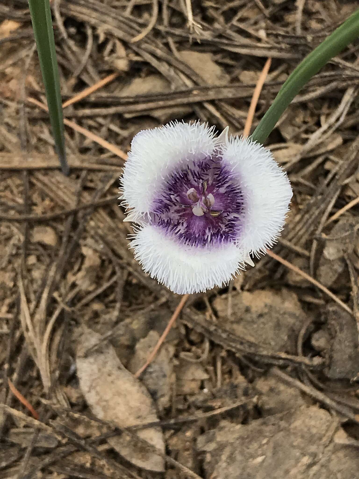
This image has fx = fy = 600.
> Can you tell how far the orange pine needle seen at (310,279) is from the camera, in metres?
Estimated at 0.109 m.
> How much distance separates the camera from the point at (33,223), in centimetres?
Approximately 11.4 cm.
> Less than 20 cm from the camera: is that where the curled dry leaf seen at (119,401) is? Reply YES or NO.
YES.
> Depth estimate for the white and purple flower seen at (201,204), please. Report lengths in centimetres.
It's about 10.0 cm away.
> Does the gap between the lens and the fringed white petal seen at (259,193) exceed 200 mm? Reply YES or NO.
NO.
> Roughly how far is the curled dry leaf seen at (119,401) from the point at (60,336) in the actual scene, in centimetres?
Around 1.6 cm.
